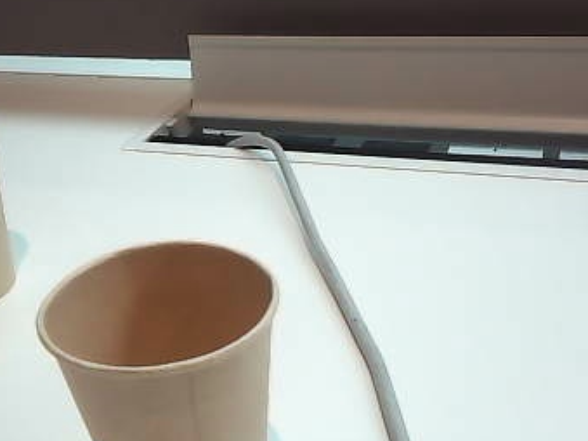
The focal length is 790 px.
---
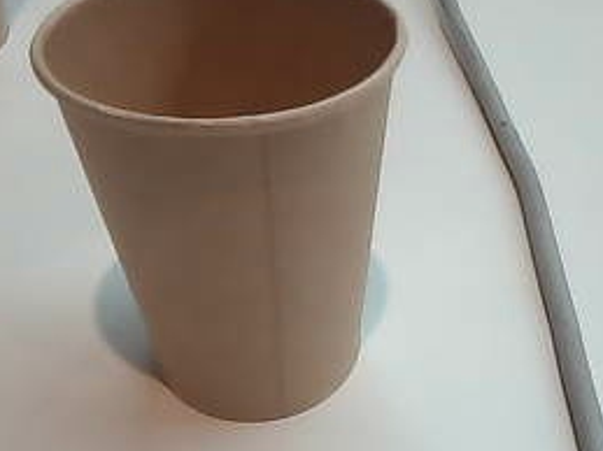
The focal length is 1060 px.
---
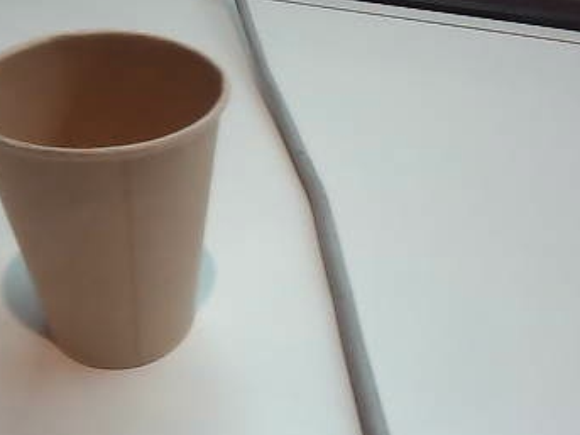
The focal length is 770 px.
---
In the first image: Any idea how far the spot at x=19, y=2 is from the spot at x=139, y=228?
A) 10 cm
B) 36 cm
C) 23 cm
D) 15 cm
B)

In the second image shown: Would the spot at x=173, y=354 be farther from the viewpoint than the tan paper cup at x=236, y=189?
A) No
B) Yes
B)

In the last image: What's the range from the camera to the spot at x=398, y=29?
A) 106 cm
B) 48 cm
B)

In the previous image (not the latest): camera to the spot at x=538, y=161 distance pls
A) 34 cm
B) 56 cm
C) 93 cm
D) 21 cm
A)

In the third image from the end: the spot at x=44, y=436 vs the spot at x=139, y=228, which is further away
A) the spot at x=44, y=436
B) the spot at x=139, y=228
B)

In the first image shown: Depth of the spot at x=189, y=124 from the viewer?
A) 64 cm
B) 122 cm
A)

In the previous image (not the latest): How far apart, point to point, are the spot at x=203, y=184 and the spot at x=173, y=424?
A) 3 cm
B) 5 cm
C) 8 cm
C)

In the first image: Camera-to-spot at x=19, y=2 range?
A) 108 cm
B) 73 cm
B)

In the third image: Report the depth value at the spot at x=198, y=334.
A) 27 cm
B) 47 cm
A)

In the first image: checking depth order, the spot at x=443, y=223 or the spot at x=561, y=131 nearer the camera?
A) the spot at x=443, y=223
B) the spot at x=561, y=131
A)

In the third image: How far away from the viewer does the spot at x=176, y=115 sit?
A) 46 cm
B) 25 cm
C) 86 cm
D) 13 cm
B)

